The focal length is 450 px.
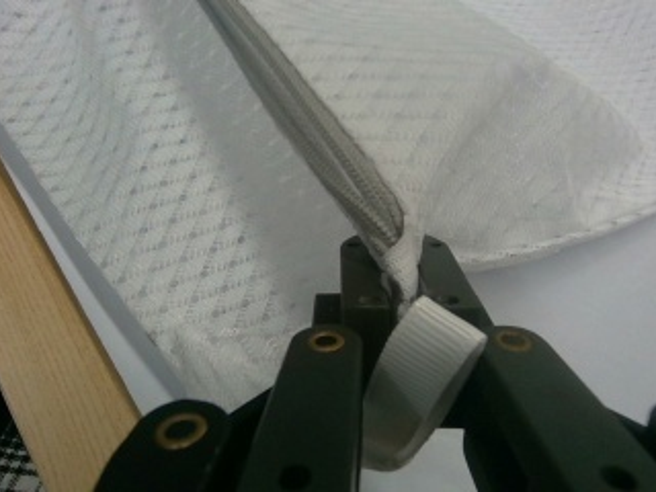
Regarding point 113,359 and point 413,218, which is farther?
point 113,359

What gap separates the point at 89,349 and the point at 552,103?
188 millimetres

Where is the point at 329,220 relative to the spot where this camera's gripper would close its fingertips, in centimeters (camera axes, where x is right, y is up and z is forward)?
(-1.4, 1.5, 3.3)

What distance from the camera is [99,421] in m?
0.141

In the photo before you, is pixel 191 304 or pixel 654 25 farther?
pixel 654 25

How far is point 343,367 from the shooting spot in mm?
66

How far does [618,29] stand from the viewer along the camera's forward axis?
0.209 meters

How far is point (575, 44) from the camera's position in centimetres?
20.6

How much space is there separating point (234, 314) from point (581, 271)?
12.0cm

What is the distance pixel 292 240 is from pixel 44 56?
0.130 meters

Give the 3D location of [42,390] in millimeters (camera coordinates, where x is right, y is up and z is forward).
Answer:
(-90, -46, 145)

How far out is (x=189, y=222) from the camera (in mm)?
150

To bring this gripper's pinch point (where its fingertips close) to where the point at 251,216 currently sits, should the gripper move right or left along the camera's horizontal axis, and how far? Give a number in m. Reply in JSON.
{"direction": "left", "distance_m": 0.041}

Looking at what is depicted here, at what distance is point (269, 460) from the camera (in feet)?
0.163

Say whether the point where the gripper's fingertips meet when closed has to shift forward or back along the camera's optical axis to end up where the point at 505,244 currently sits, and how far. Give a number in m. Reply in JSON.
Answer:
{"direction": "forward", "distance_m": 0.038}

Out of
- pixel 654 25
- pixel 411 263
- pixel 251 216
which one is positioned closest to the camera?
pixel 411 263

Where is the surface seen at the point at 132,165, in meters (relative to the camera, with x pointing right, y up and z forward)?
(-0.069, 0.029, 0.162)

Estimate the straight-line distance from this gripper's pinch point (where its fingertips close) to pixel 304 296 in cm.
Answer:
3.3

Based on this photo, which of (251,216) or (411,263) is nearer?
(411,263)

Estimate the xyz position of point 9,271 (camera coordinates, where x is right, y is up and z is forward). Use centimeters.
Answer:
(-11.1, -0.9, 16.1)

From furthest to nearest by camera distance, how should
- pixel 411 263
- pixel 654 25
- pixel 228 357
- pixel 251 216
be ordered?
pixel 654 25, pixel 251 216, pixel 228 357, pixel 411 263

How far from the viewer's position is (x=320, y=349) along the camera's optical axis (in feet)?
0.230

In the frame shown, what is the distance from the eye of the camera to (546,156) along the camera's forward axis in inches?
6.32

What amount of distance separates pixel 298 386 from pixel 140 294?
0.091m

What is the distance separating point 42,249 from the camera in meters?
0.164

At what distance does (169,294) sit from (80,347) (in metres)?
0.042

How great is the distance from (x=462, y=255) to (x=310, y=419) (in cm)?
10.2
